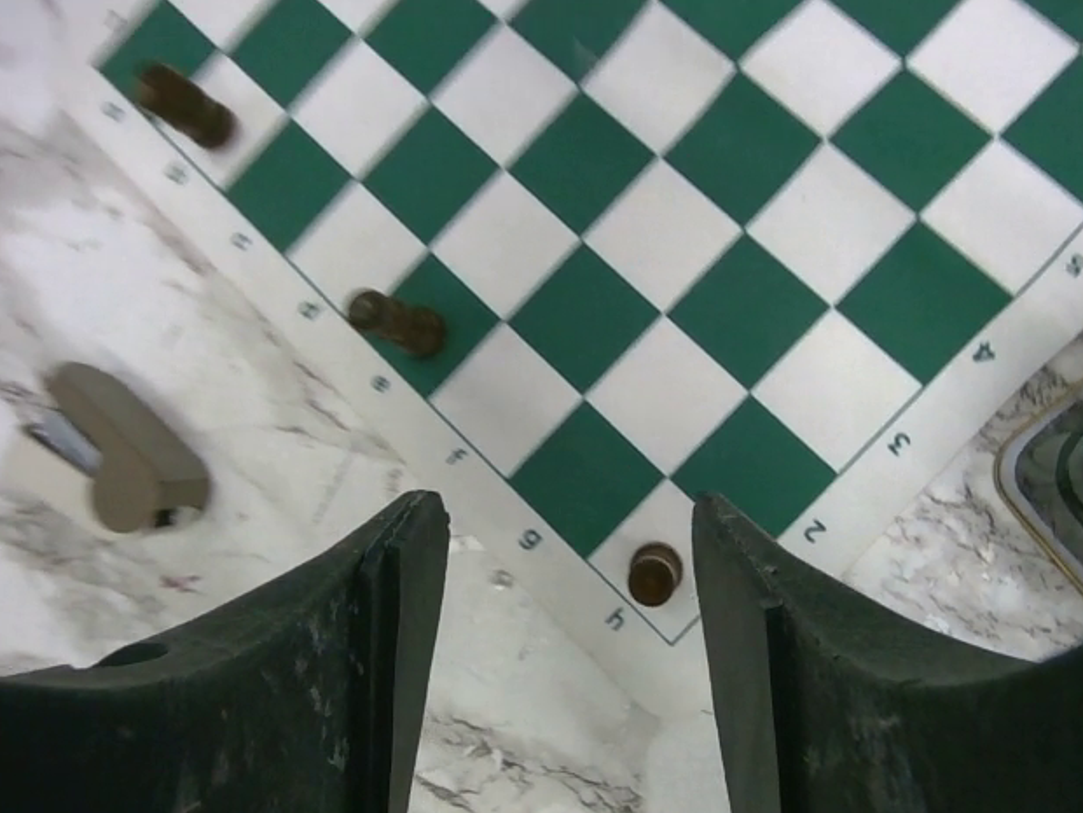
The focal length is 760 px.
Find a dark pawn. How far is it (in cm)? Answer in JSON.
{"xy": [170, 95], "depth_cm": 24.3}
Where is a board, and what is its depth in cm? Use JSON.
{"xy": [760, 215], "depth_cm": 24.1}
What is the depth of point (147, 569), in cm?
26.6
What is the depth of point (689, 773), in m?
0.23
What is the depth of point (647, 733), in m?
0.24
